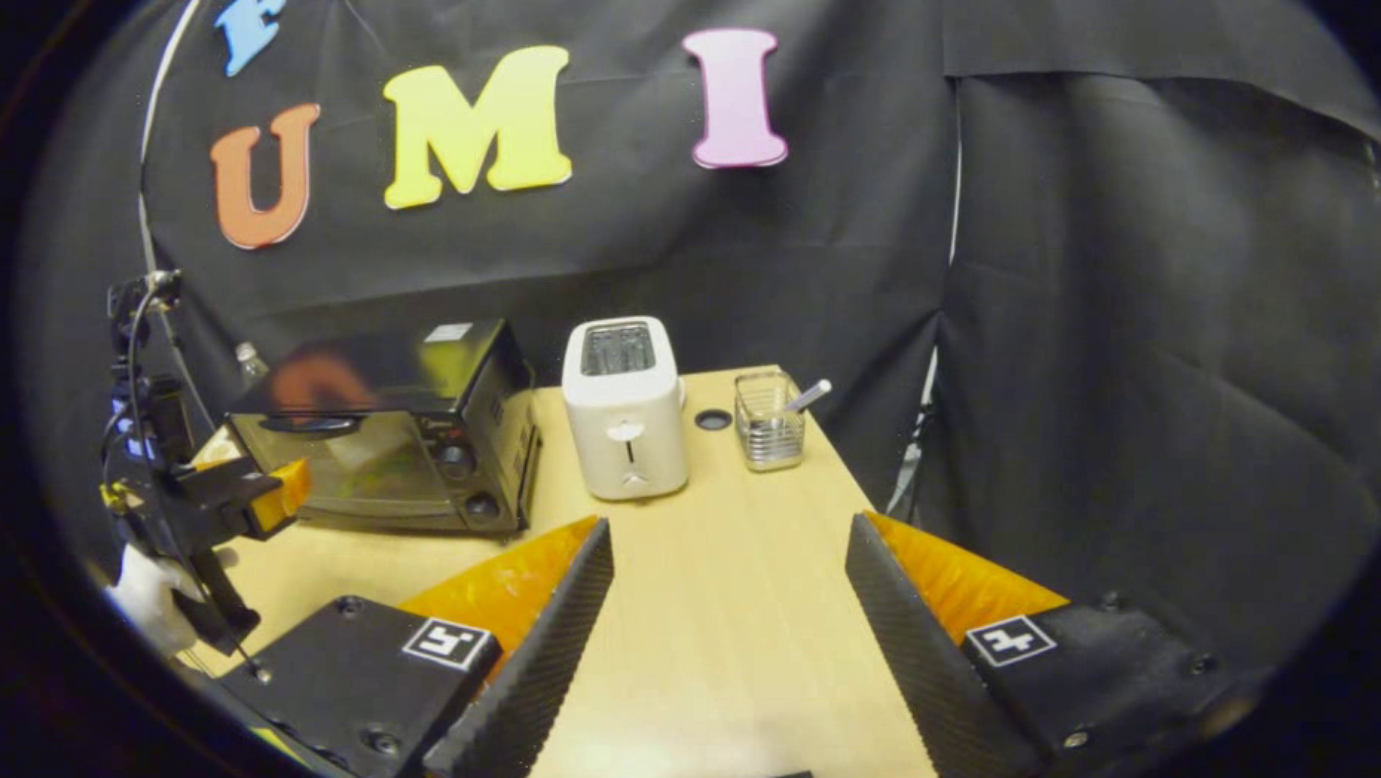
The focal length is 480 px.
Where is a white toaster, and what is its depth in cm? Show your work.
Location: (623, 390)
Edge pixels: (569, 419), (685, 396)
Size in the image = √((685 − 569)² + (419 − 396)²) = 118 px
Actual size ≈ 12.5 cm
Distance from the camera = focal length × actual size / size in the image = 480 × 12.5 / 118 = 50.8 cm
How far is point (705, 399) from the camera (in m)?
0.745
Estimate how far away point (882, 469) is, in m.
1.072
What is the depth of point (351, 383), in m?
0.410
